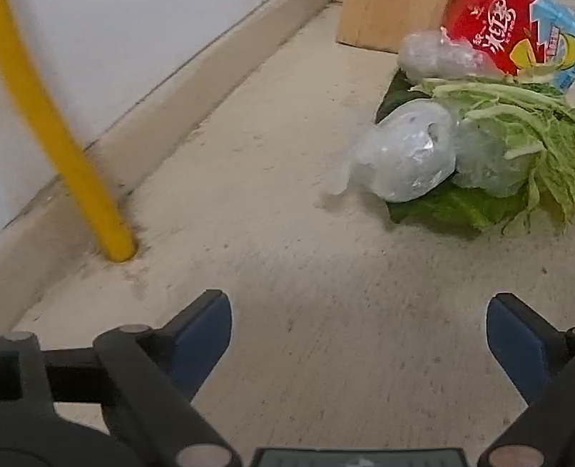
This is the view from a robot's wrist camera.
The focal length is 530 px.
The spot at pixel [338, 149] lies at roughly 35 centimetres from the camera.
Comparing the spot at pixel [537, 257] with the spot at pixel [145, 40], the object at greater depth is the spot at pixel [145, 40].
The depth of the spot at pixel [234, 413] is 23 centimetres.
